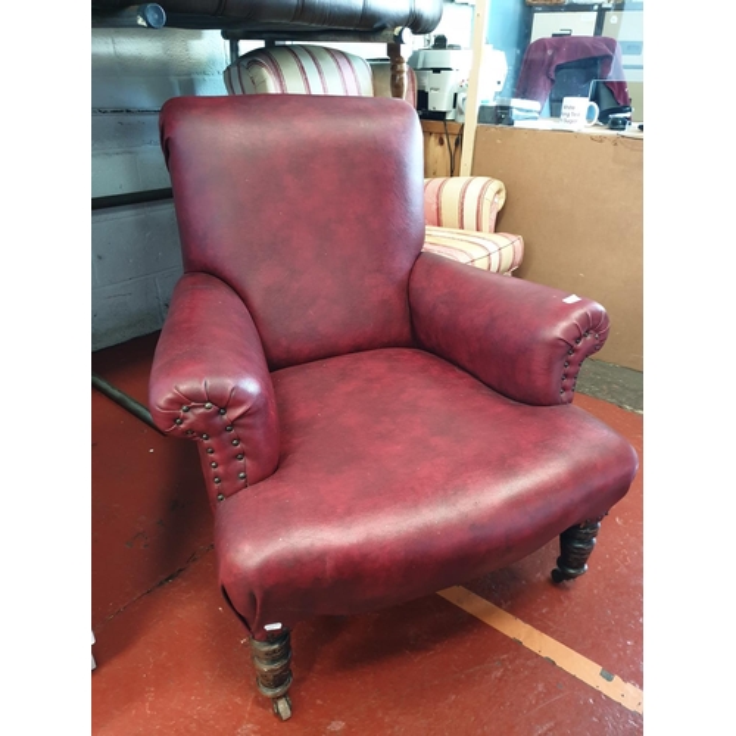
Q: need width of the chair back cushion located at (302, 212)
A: 0.50 m
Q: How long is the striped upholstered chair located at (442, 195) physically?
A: 0.89 m
